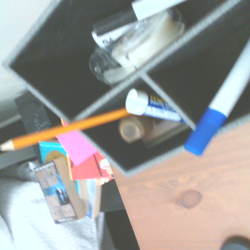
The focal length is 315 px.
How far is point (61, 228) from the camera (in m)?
1.02
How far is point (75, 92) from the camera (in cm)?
27.8
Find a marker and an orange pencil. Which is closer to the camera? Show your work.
Marker: pixel (238, 86), depth ≈ 20.9 cm
Orange pencil: pixel (66, 128), depth ≈ 23.9 cm
Depths: 20.9 < 23.9
Closer to the camera: marker
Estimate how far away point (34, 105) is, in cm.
101.5
